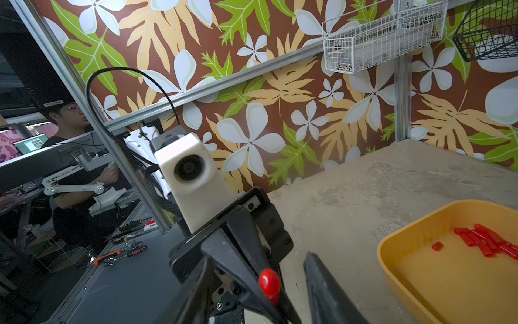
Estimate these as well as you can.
Q1. Does the TCP fall short of the orange tray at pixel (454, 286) after 2 in along its heading? Return a boolean.
A1. true

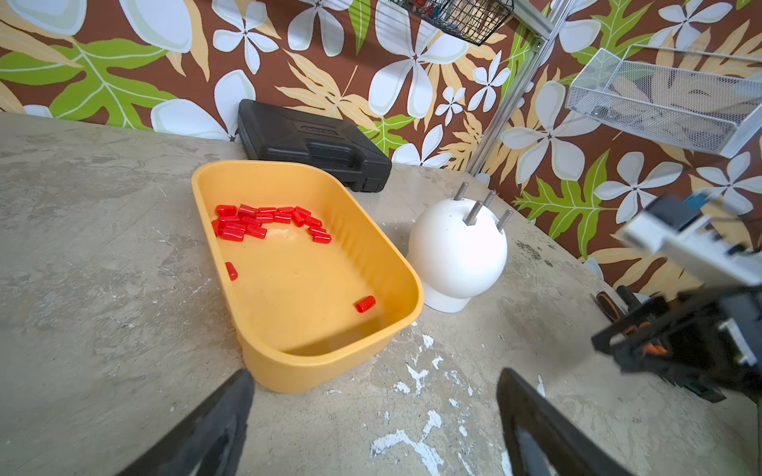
Q2. Does the TCP fall short of the black case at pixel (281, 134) after 7 in along its heading? Return a boolean.
A2. true

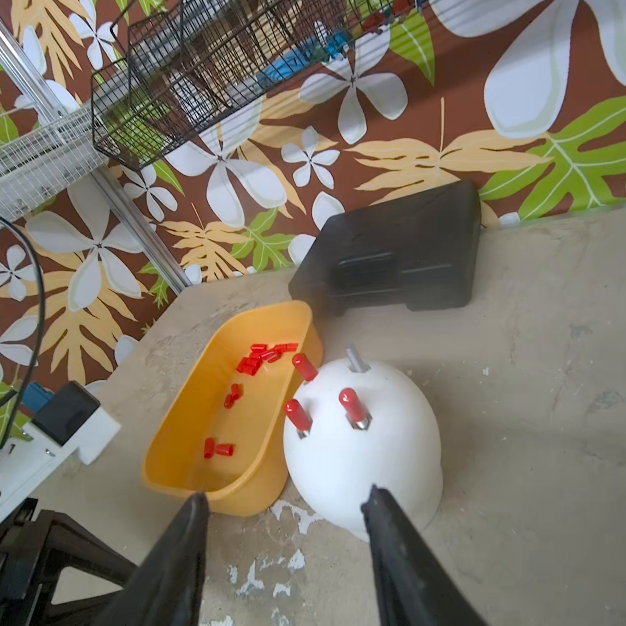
Q3. Does the TCP fall short of the yellow tray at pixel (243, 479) after 8.3 in along its heading? Return a boolean.
A3. false

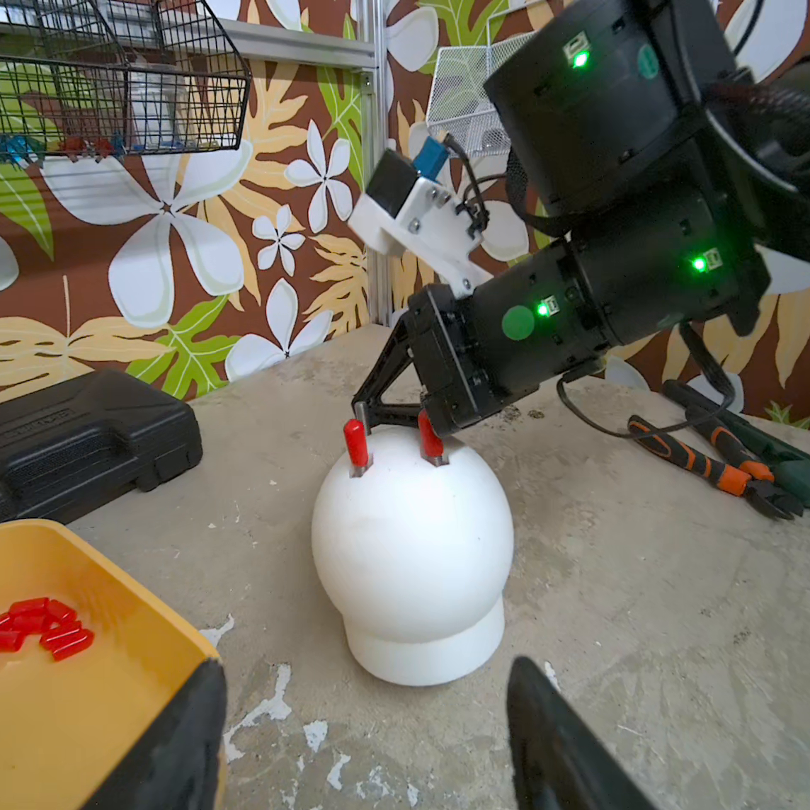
Q4. Does the TCP fall short of the yellow tray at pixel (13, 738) after 2.1 in along its heading? Return a boolean.
A4. true

